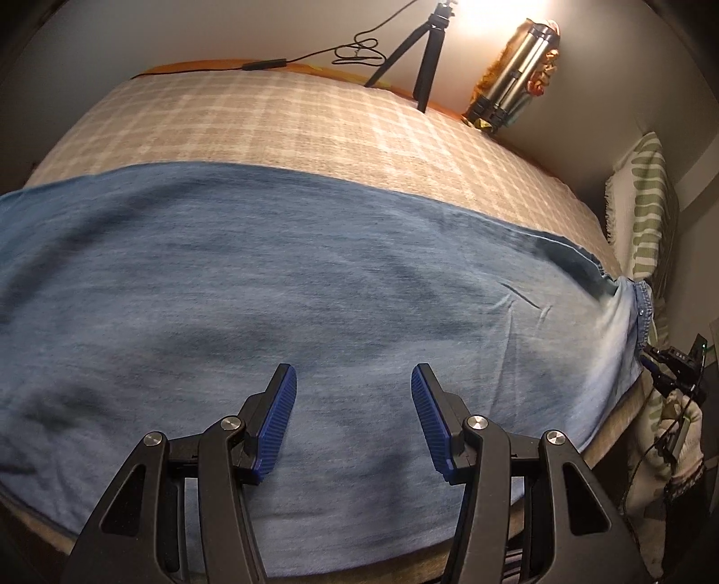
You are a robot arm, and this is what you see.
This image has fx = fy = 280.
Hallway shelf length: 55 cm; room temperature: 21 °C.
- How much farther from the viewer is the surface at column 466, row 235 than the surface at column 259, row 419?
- The surface at column 466, row 235 is farther by 13.9cm.
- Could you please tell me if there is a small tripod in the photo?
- Yes, there is.
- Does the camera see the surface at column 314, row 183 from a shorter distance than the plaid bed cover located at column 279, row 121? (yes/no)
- yes
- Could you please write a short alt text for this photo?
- A gripper reaches over blue denim fabric spread across a checked bed cover.
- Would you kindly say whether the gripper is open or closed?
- It is open.
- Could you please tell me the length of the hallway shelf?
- 55 cm
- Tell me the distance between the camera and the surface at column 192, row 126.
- That's 19.0cm.
